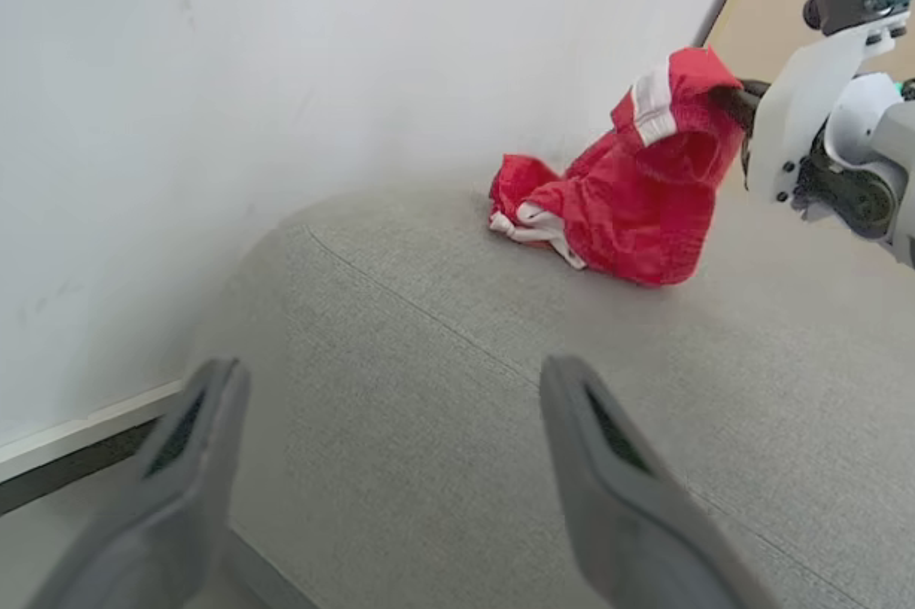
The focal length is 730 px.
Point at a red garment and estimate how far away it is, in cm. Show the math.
Pixel: (628, 194)
Edges: (578, 268), (650, 74)
Span in the image = √((650 - 578)² + (268 - 74)²) = 207 px
True span ≈ 13.2 cm
Distance = focal length × true span / span in the image = 730 × 13.2 / 207 = 46.6 cm
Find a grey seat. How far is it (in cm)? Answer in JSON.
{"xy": [474, 508], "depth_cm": 42.1}
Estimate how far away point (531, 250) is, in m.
0.511
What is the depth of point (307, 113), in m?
0.660
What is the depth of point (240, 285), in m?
0.516
